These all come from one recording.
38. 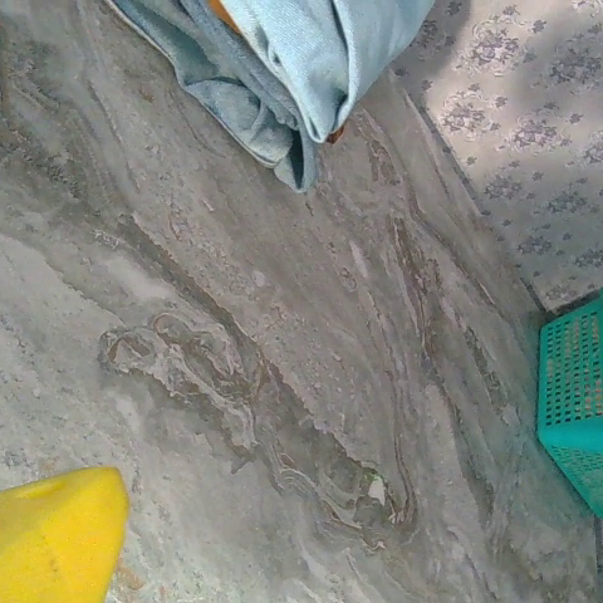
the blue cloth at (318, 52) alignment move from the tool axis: left: 0.03 meters and up: 0.08 meters
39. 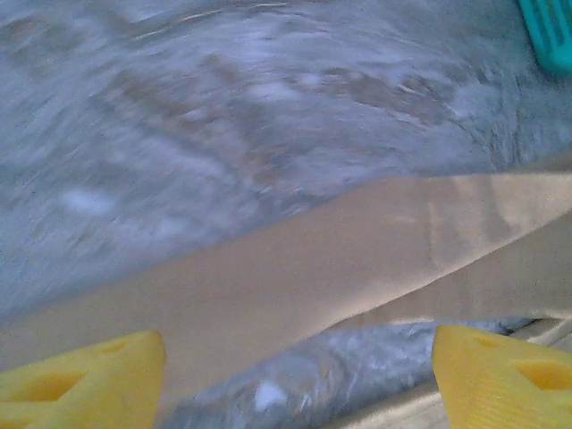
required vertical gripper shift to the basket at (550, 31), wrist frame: up: 0.09 meters
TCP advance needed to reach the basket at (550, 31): 0.27 meters
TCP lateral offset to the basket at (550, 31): right: 0.22 meters
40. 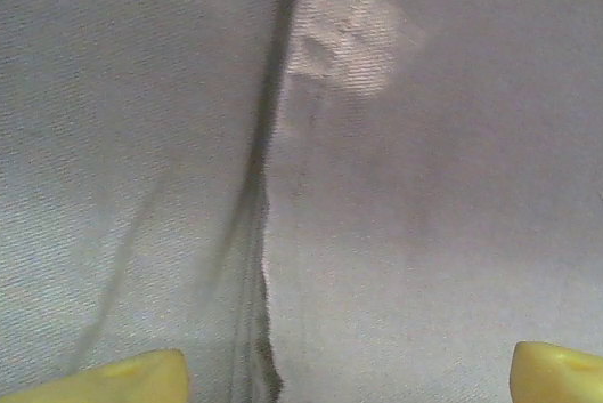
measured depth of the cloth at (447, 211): 0.18 meters
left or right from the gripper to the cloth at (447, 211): right
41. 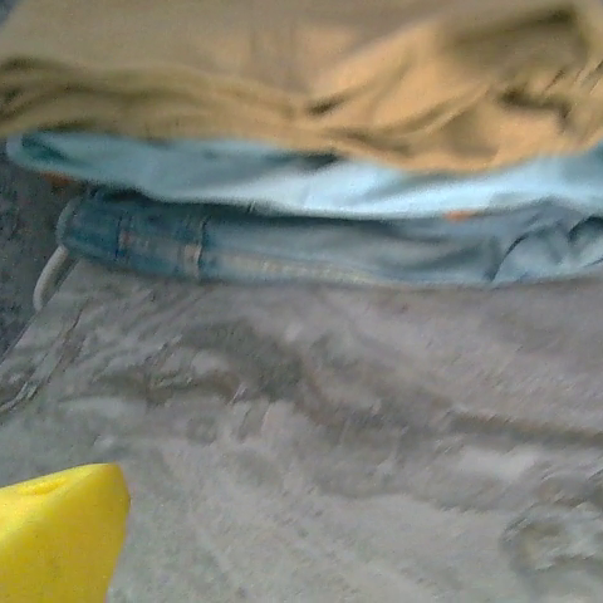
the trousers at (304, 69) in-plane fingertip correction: left: 0.03 meters and up: 0.07 meters
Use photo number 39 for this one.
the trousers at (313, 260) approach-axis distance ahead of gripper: 0.15 meters
